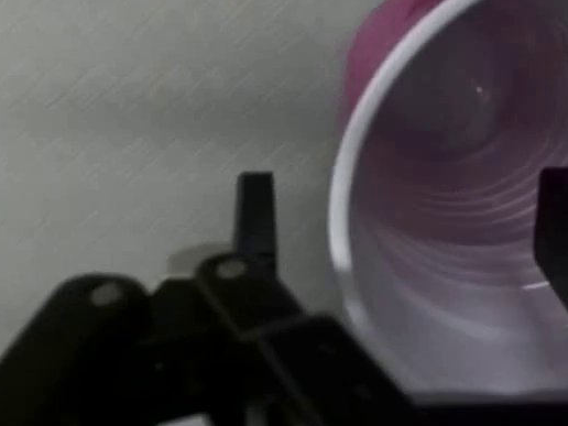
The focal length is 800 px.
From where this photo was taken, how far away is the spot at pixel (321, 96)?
Around 24.9 centimetres.
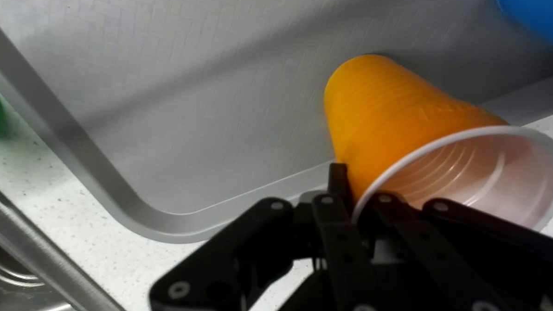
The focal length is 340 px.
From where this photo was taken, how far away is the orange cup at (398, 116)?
Around 14.1 centimetres.
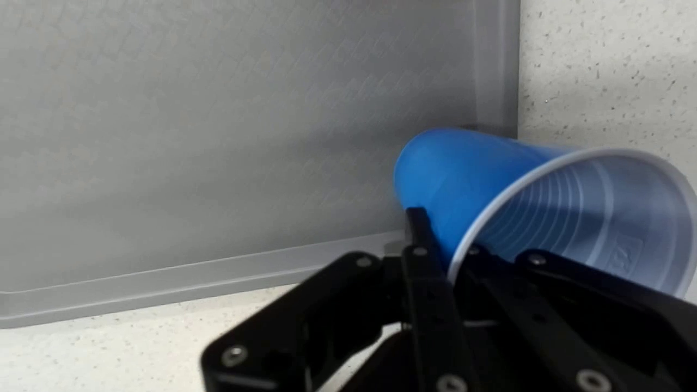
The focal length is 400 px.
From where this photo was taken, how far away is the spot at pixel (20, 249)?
Around 27.5 centimetres.
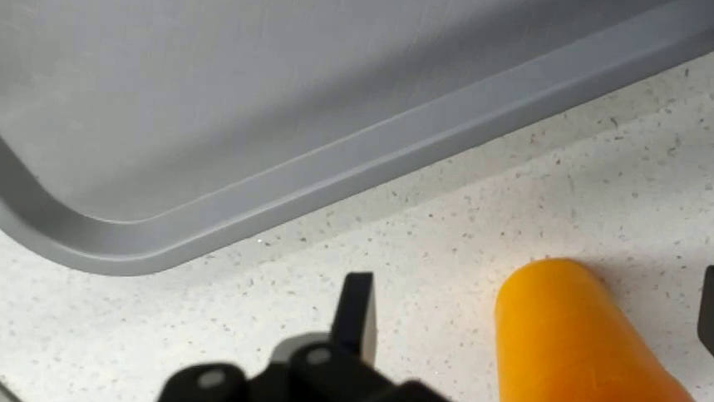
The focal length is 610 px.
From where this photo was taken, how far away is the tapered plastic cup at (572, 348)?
Around 22.1 centimetres.
